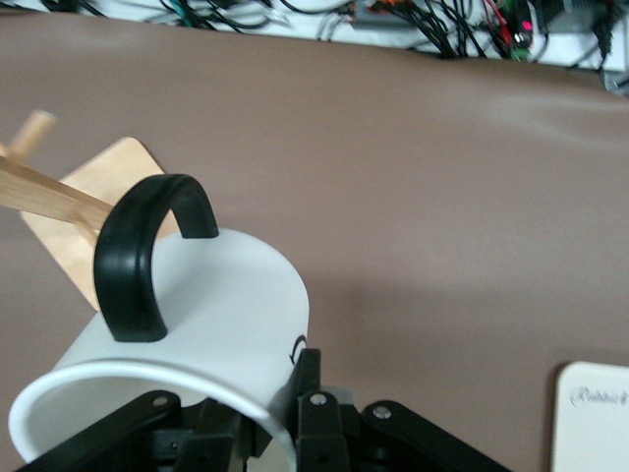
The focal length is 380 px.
From this vantage point, how far off is pixel (318,58)?
Answer:
20.5 inches
Range to pixel (482,141)?
Answer:
21.4 inches
Checking: how far is pixel (0,298) from my camera right now?
Answer:
17.4 inches
How far back from the lens is pixel (530,413)?
Answer:
20.3 inches
For the log: distance between pixel (530,413) and pixel (0,298)?
Answer:
27.1 inches
Compute the depth of pixel (508,272) in camera coordinates.
Answer:
20.9 inches
